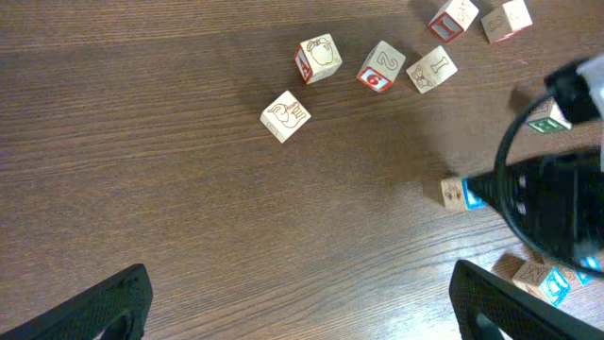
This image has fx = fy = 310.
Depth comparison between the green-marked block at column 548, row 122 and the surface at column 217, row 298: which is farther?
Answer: The green-marked block at column 548, row 122.
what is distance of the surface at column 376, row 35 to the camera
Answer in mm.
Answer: 324 millimetres.
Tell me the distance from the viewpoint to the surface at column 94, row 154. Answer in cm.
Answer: 25.4 centimetres.
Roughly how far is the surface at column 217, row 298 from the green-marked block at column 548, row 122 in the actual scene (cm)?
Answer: 38.9 centimetres.
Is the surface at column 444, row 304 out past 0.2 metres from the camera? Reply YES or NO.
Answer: YES.
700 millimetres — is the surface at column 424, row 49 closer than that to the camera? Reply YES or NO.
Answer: YES.
